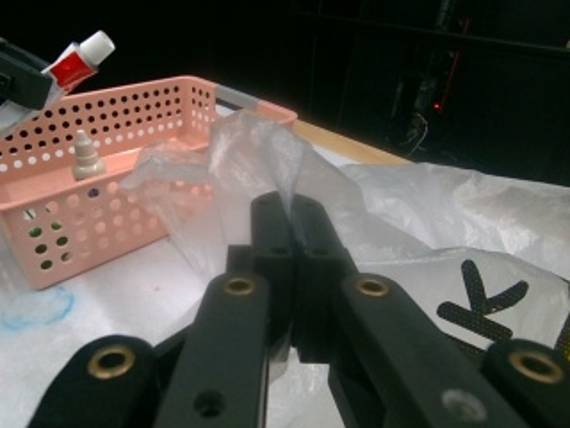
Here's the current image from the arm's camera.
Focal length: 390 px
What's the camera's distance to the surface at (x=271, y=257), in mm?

81 millimetres

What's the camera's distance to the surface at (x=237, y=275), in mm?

76 millimetres

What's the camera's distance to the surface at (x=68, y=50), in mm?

230 millimetres

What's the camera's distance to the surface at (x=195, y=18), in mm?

1289 millimetres

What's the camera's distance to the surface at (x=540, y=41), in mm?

1581 millimetres

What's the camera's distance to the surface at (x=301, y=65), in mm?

1449 millimetres

